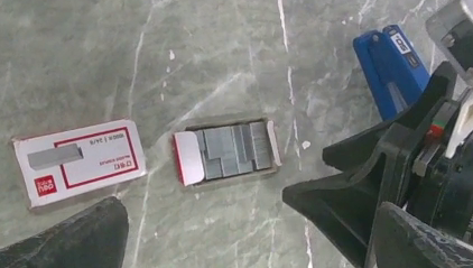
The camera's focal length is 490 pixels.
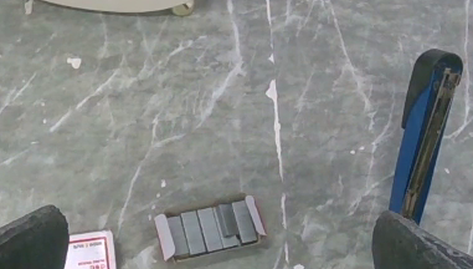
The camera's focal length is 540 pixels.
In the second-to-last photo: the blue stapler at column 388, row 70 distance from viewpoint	419 millimetres.
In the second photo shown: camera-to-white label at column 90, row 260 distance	385 millimetres.
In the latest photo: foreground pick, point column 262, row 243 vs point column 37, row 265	Point column 37, row 265.
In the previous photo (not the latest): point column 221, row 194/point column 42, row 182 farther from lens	Point column 221, row 194.
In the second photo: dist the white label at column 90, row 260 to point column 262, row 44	261 millimetres.
